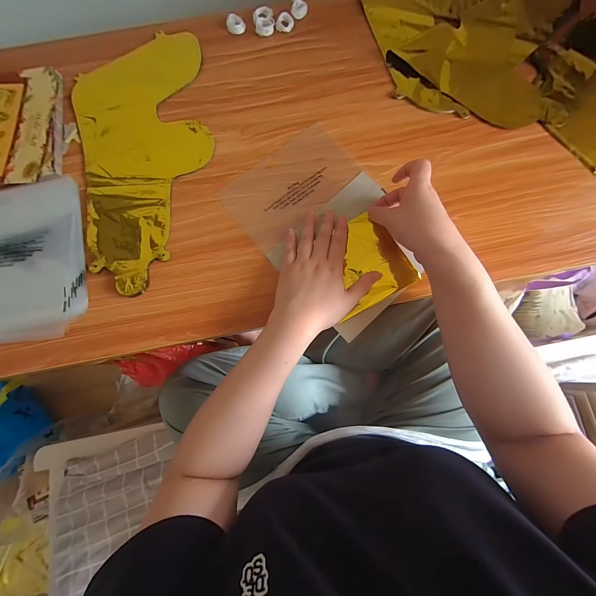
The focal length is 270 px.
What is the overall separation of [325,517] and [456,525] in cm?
10.2

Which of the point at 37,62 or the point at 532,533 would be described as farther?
the point at 37,62

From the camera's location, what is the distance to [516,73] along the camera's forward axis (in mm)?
433

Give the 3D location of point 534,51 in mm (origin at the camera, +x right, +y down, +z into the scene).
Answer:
(377, -393, 433)

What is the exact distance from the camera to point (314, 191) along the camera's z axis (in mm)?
398

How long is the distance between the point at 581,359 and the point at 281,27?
942mm

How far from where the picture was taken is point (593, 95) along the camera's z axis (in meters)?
0.432

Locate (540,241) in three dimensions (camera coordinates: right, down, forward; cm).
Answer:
(33.4, -7.7, 37.3)

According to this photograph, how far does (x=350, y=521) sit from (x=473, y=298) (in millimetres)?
236

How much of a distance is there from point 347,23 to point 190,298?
0.522 meters

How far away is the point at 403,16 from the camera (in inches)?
17.87

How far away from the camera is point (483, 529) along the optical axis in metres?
0.192

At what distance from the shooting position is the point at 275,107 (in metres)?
0.430

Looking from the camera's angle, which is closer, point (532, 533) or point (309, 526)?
point (532, 533)

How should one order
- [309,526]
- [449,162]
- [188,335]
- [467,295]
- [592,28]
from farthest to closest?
[592,28], [449,162], [188,335], [467,295], [309,526]

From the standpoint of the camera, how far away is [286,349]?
1.015 ft

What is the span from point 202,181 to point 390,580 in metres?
0.465

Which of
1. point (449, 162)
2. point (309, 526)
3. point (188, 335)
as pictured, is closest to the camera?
point (309, 526)

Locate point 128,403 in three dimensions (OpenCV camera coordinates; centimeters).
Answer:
(-60.6, 37.7, 96.9)

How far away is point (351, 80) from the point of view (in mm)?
437

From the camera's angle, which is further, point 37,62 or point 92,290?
point 37,62

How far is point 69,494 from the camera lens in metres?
0.605

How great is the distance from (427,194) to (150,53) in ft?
1.578
